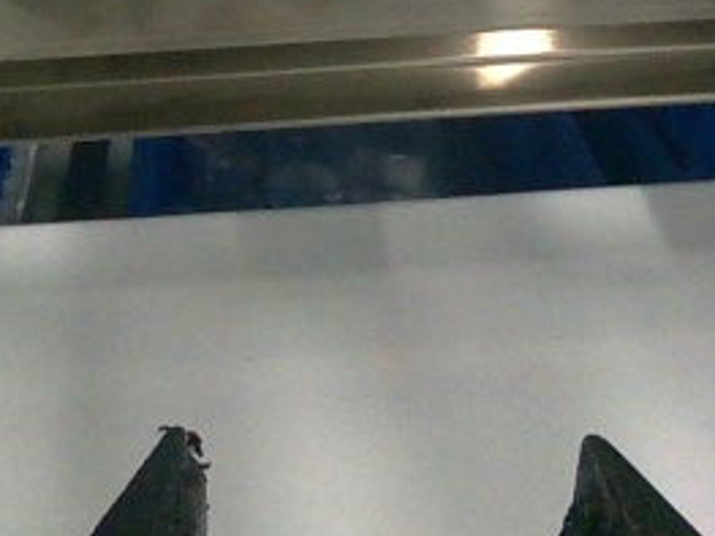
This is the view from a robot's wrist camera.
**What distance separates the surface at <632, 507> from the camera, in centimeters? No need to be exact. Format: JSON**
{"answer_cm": 9}

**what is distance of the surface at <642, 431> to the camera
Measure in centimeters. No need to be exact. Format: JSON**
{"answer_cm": 38}

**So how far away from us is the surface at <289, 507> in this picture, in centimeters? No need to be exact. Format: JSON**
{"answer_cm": 35}

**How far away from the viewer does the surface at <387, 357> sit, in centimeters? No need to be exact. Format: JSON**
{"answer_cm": 39}

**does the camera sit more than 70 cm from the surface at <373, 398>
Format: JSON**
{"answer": false}

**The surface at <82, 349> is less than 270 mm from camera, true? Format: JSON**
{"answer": false}

